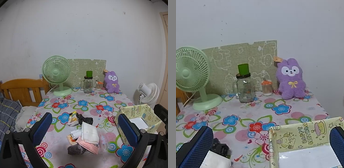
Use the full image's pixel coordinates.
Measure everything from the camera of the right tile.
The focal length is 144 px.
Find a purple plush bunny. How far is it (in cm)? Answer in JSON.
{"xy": [291, 79], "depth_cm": 69.6}
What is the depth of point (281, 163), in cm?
32.9
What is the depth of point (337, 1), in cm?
67.6
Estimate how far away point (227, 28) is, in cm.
70.6
